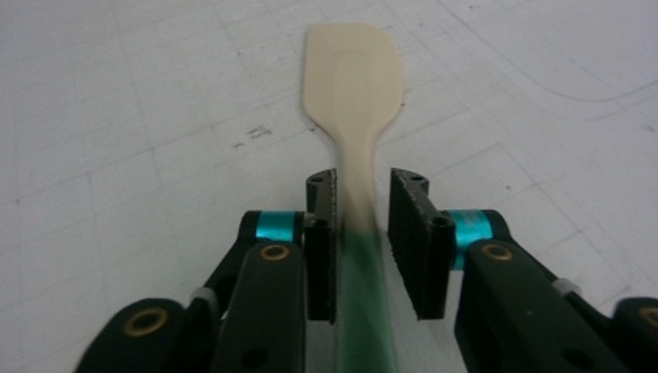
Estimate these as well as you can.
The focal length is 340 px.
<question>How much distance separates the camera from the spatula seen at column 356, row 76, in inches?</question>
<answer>Approx. 5.7 inches</answer>
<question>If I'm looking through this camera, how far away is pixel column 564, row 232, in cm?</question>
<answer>Approx. 10.8 centimeters</answer>
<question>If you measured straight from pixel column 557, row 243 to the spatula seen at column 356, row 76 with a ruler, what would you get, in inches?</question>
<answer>Approx. 3.8 inches</answer>
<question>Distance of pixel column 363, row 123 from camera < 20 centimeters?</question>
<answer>Yes</answer>
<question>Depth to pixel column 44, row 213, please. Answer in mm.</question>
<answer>Approx. 117 millimeters</answer>
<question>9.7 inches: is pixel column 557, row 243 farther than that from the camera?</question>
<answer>No</answer>
